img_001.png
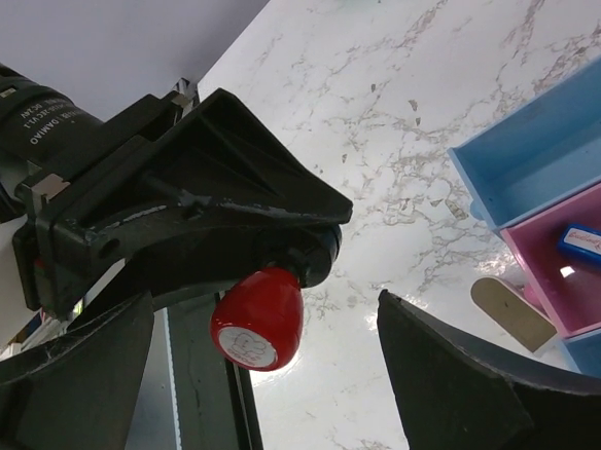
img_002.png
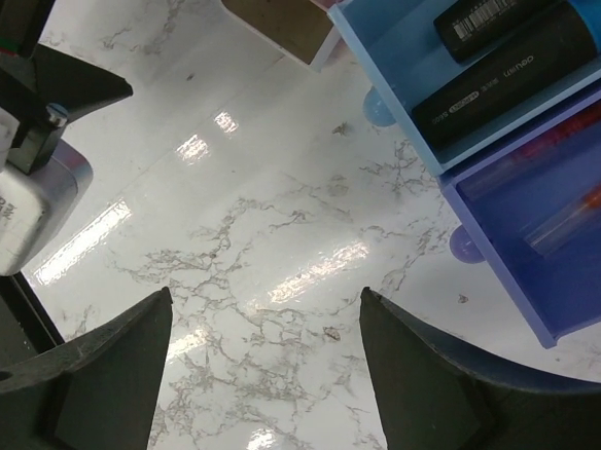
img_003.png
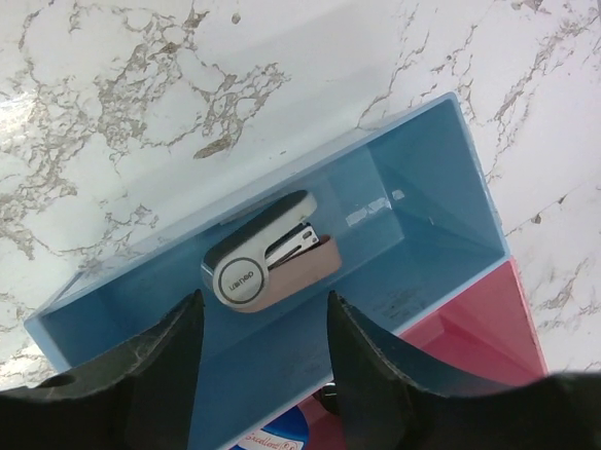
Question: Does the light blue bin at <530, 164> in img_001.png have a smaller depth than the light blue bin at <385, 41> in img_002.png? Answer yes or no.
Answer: No.

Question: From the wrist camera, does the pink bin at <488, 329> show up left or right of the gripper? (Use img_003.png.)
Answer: Right.

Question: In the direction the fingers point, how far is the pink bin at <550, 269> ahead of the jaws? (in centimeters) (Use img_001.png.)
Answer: 9 centimetres.

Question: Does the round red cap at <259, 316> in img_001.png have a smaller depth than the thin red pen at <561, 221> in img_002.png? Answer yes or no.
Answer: Yes.

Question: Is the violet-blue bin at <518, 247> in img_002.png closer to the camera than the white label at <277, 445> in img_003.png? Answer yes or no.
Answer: No.

